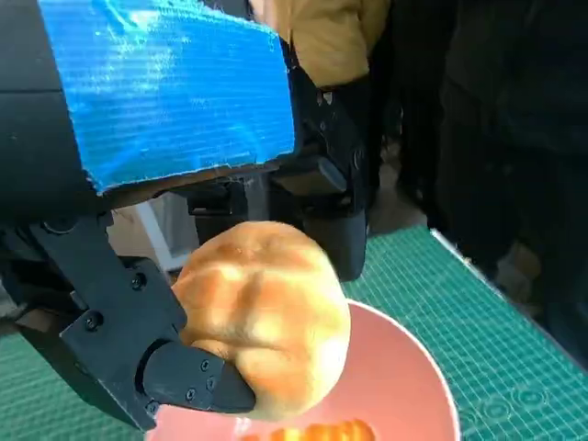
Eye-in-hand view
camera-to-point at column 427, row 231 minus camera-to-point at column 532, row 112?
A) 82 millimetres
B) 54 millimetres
A)
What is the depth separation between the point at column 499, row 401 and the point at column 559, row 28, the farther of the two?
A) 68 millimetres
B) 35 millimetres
A)
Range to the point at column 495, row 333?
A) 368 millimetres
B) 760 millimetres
A)
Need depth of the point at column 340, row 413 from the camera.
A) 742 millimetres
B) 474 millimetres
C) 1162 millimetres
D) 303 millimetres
D)
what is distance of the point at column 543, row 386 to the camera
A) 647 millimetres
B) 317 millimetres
B)
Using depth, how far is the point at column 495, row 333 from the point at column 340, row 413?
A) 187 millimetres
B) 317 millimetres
A)
